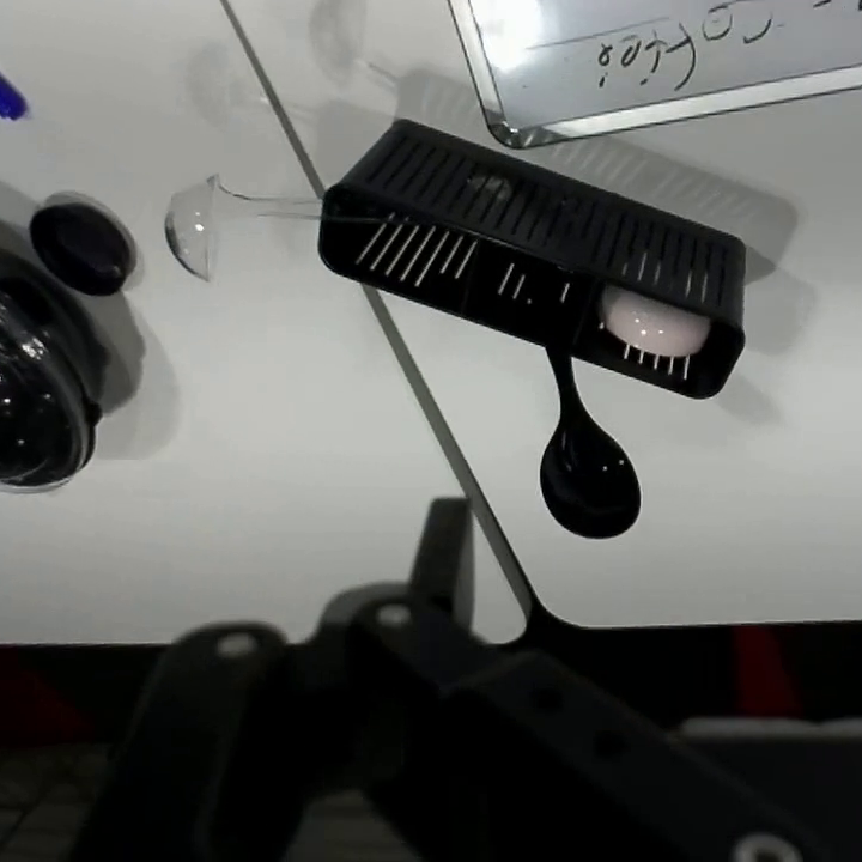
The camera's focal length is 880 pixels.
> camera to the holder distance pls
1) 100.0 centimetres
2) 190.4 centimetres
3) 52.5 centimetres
3)
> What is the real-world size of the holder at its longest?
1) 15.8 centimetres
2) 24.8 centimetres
2)
